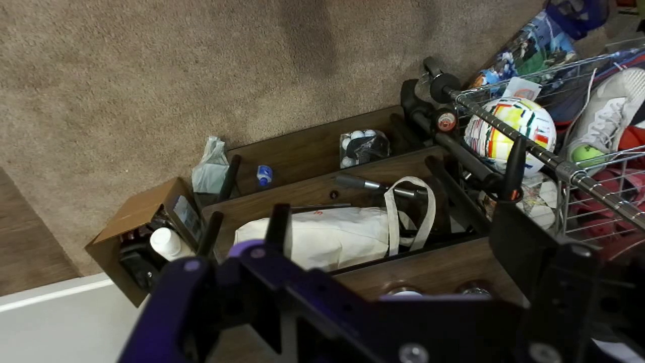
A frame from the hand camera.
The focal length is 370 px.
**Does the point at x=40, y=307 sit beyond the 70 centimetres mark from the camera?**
yes

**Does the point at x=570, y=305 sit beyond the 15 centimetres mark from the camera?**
no

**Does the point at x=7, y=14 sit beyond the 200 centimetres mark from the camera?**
no

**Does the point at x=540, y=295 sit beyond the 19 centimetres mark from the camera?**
no

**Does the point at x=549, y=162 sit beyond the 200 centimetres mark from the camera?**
no

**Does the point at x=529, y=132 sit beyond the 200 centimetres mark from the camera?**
no

